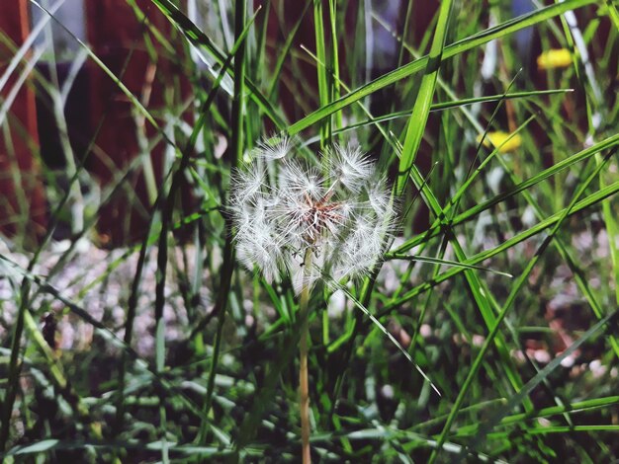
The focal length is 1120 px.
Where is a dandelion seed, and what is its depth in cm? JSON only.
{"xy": [311, 215], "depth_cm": 33.9}
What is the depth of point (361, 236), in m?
0.352
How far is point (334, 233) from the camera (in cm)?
33.8
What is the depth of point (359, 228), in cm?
35.1
